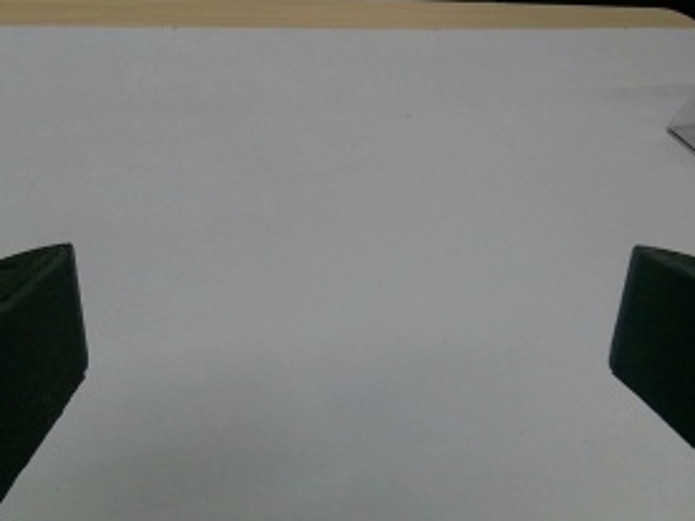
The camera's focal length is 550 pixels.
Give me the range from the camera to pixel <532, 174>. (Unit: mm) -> 323 mm
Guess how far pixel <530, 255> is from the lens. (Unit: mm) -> 274 mm
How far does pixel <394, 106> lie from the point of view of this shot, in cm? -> 34.1 cm
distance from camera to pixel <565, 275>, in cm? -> 27.0 cm
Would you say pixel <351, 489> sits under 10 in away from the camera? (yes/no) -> yes
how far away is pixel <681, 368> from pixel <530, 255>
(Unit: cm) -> 19.4 cm
